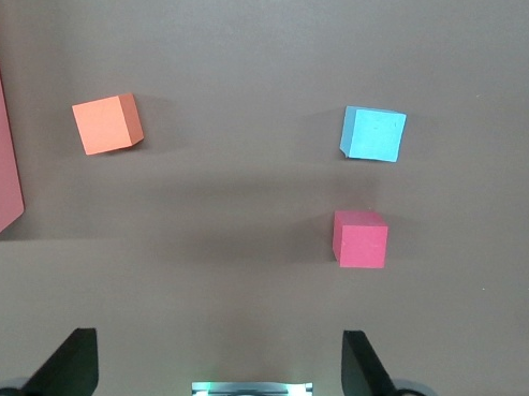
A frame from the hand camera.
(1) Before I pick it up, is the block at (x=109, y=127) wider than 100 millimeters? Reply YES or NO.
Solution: NO.
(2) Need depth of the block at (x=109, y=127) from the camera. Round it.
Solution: 50 centimeters.
